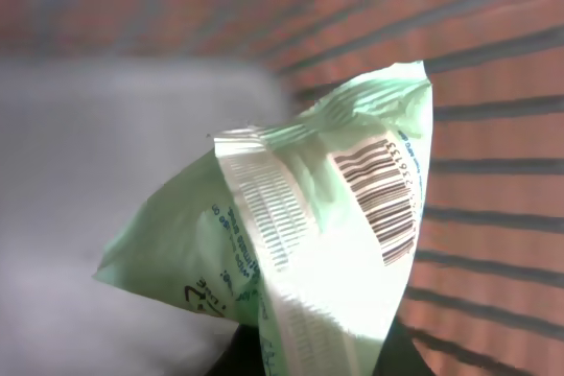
Length of the printed black barcode? 2.5 cm
Between the packet @ [266, 243] and the printed black barcode @ [369, 167], how far is it? 3.0 cm
depth of the packet 6.3 cm
